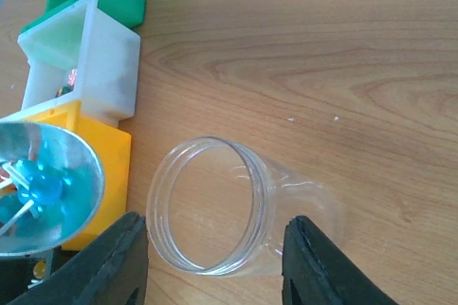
What's the left-right separation from the fingertips to the pale translucent white bin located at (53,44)?
[a] left by 19.9 cm
[b] right by 19.9 cm
a
how much further forward from the jaw tips to the pale translucent white bin
[a] 35.2 cm
[b] 118.3 cm
[c] 64.6 cm
a
